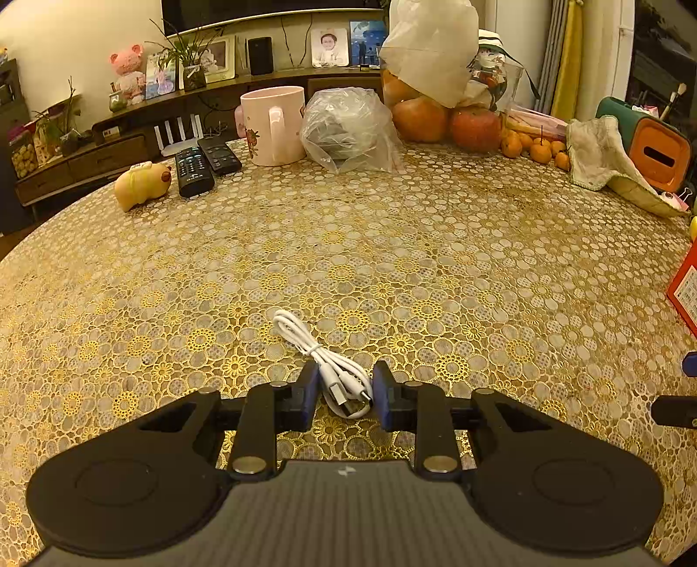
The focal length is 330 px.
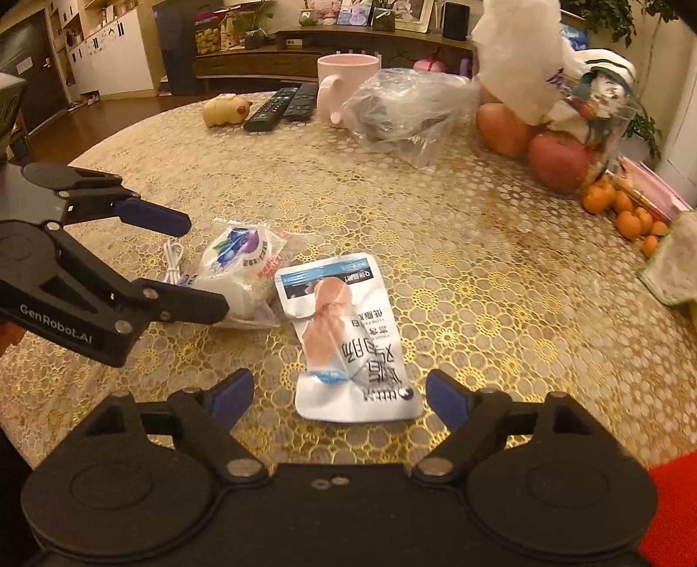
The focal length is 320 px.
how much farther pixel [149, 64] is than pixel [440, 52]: 74.9 centimetres
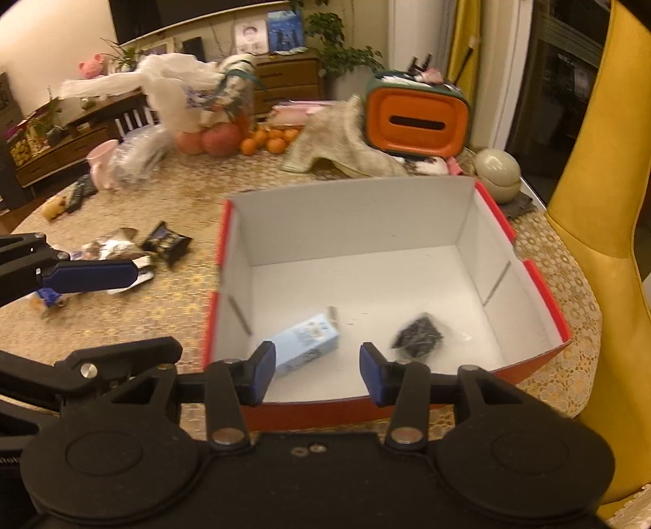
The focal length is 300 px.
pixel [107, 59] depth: 127.4 centimetres
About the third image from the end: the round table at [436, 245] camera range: 25.9 centimetres
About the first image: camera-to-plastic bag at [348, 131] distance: 34.0 centimetres
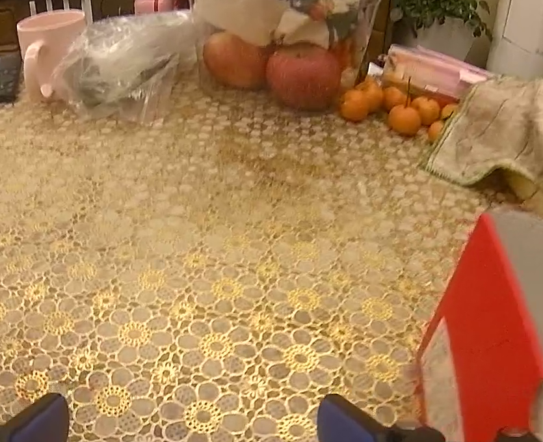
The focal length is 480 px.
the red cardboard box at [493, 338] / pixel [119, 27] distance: 46.5 centimetres
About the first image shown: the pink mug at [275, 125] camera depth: 31.9 centimetres
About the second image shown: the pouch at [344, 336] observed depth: 18.8 centimetres
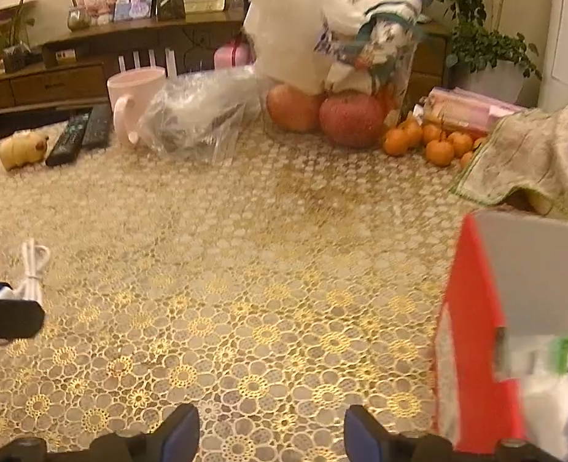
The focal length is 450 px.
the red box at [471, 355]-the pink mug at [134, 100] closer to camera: the red box
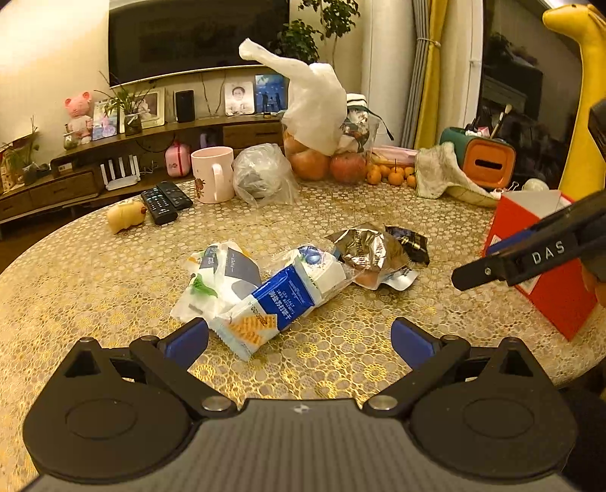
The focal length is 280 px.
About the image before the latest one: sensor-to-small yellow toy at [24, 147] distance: 57.8 centimetres
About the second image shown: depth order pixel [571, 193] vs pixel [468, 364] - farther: pixel [571, 193]
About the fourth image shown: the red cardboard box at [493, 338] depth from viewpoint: 18.1 centimetres
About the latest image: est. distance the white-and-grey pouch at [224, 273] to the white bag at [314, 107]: 36.8 centimetres
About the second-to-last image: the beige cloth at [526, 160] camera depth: 50.3 centimetres
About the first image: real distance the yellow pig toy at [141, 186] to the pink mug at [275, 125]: 17.3 centimetres
